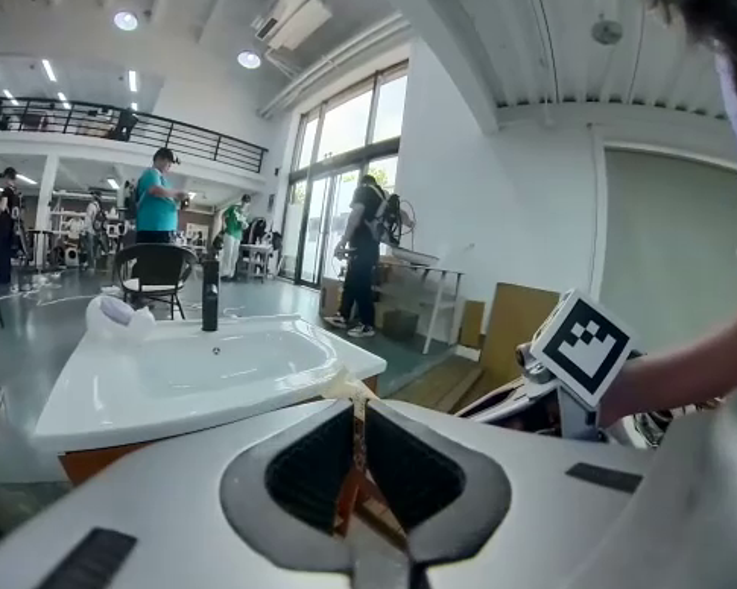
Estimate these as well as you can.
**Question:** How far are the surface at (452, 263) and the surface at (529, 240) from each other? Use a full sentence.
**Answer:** The distance separating the surface at (452, 263) and the surface at (529, 240) is roughly 2.7 ft.

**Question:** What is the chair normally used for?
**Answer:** It is used for sitting on.

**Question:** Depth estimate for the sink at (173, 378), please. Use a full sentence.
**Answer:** The sink at (173, 378) appears at a camera distance of 1.2 ft.

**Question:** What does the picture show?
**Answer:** A gripper faces a white sink with a black faucet in a large, bright workshop where several people are standing in the background.

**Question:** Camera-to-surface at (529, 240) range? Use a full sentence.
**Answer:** The surface at (529, 240) has a depth from the camera of 6.3 ft.

